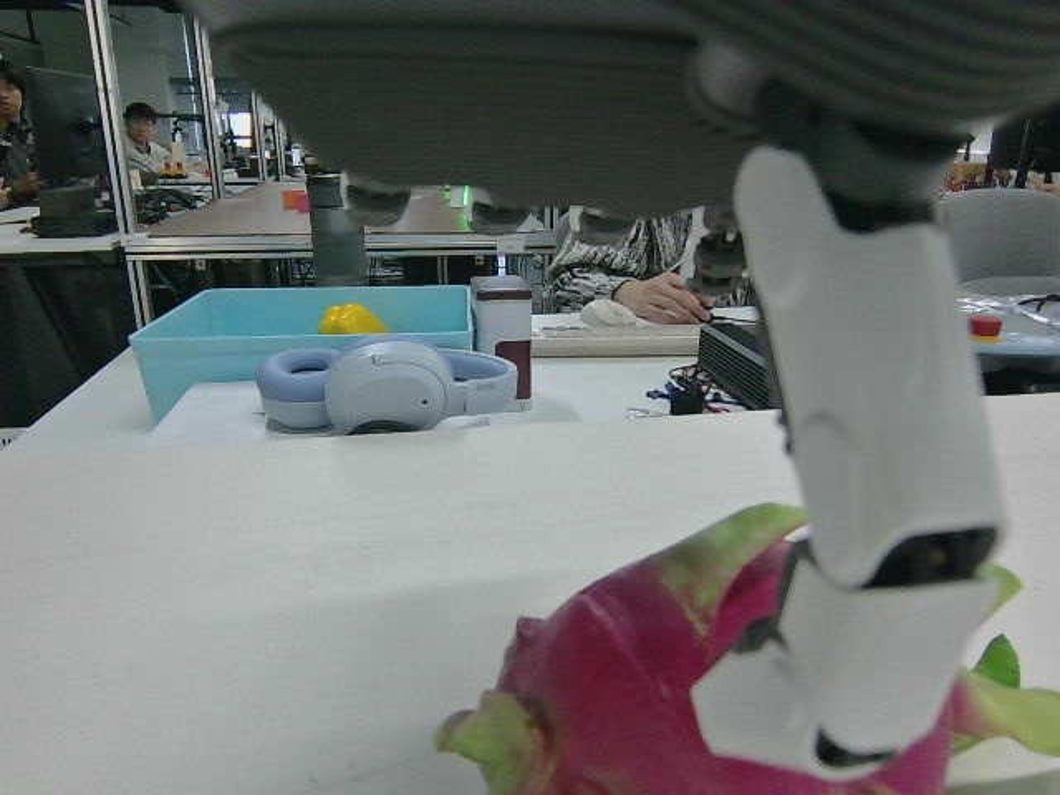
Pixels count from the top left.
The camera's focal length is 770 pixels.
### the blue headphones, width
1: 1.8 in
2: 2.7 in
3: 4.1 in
2

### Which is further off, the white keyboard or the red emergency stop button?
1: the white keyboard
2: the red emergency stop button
1

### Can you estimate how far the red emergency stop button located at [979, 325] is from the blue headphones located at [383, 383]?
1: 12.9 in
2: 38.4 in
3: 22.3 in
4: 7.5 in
3

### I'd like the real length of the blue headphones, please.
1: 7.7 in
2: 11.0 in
1

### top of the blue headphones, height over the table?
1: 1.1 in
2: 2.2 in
2

